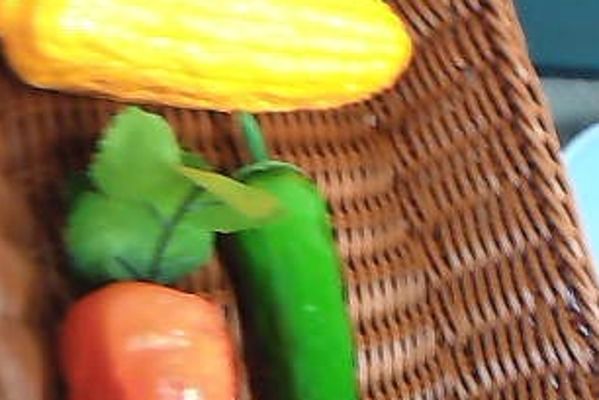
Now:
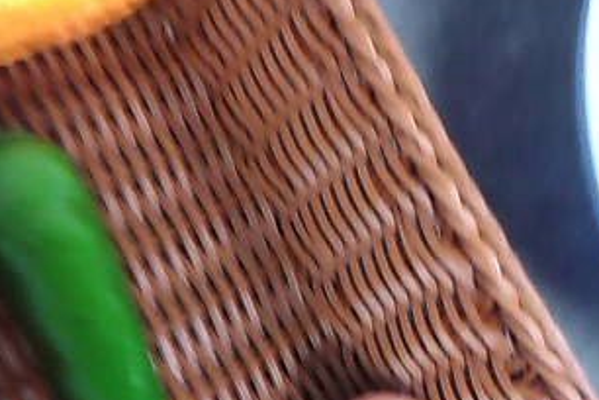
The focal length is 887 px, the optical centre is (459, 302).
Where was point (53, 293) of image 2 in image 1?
[297, 292]
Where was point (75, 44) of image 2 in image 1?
[314, 113]
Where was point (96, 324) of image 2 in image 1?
[324, 325]
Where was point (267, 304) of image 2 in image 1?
[409, 353]
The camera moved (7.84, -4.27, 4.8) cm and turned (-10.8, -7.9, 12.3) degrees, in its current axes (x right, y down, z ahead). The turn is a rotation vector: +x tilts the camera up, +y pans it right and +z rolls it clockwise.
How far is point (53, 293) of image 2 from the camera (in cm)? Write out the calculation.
Same point in image 1: (297, 292)
Lens distortion: small
Without the rotation = (297, 292) rotated by (10.8, 7.9, -12.3) degrees = (402, 147)
Shift in x = 402 - 53 = 349 px
Pixels from centre = 402 - 459 = -57 px
Depth = (focal length · move right - pixels from centre · move ahead) / shift = (887 · 7.84 - (-57) · 4.8) / 349 = (6954.08 - (-273.6)) / 349 = 7227.68 / 349 = 20.7 cm
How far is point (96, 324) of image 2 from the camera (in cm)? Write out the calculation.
Same point in image 1: (324, 325)
Lens distortion: small
Without the rotation = (324, 325) rotated by (10.8, 7.9, -12.3) degrees = (436, 174)
Shift in x = 436 - 96 = 340 px
Pixels from centre = 436 - 459 = -23 px
Depth = (focal length · move right - pixels from centre · move ahead) / shift = (887 · 7.84 - (-23) · 4.8) / 340 = (6954.08 - (-110.4)) / 340 = 7064.48 / 340 = 20.8 cm
